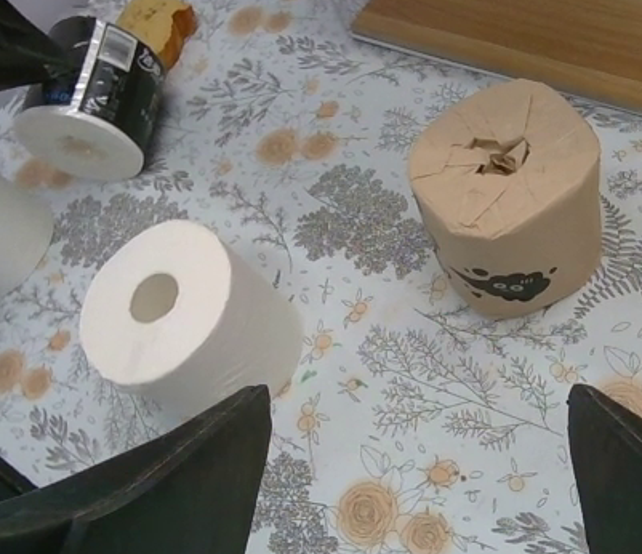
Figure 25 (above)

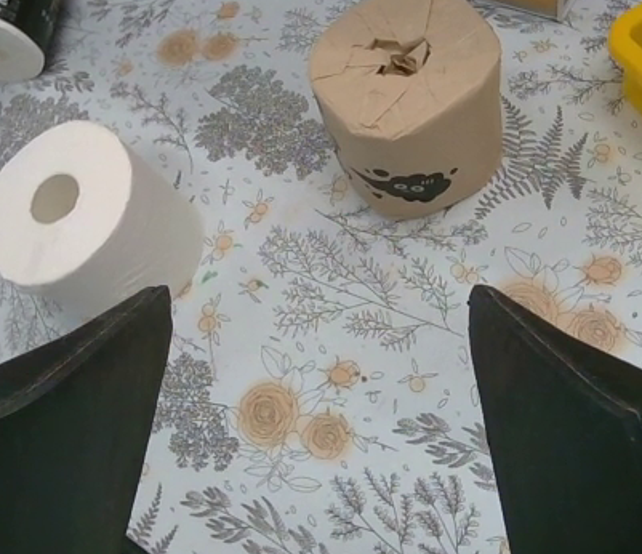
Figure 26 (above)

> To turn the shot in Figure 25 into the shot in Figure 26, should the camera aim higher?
no
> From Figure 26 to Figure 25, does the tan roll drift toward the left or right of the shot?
right
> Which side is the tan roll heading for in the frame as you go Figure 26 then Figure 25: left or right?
right
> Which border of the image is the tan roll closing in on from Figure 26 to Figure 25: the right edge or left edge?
right edge
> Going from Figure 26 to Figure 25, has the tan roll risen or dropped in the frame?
dropped
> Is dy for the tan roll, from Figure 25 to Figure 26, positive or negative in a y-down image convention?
negative
